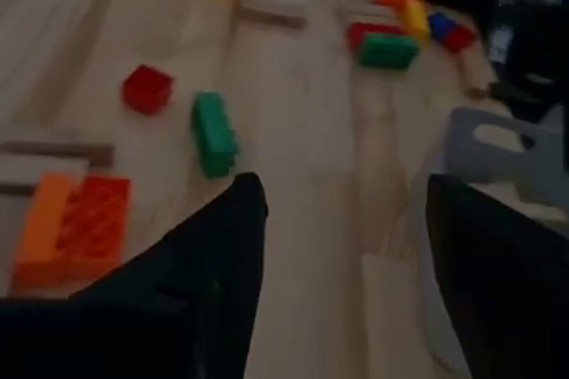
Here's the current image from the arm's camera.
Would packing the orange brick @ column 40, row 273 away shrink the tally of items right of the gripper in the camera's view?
no

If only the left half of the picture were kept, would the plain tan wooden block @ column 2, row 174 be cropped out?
no

